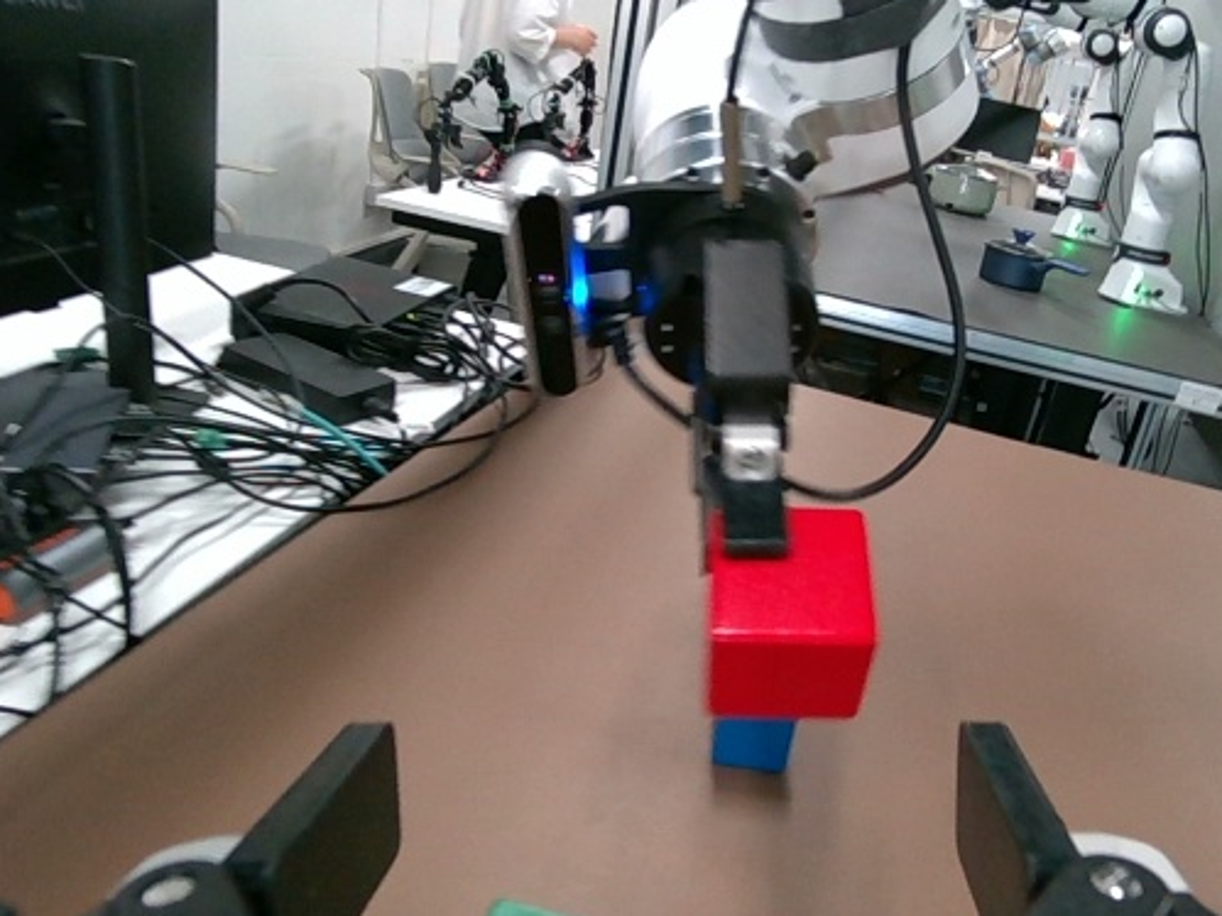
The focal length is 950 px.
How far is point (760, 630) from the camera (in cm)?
37.0
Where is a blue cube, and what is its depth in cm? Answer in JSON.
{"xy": [755, 743], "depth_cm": 59.9}
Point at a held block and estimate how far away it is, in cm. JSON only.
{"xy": [787, 611], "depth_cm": 37.7}
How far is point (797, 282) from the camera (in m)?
0.424
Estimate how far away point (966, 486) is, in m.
1.105
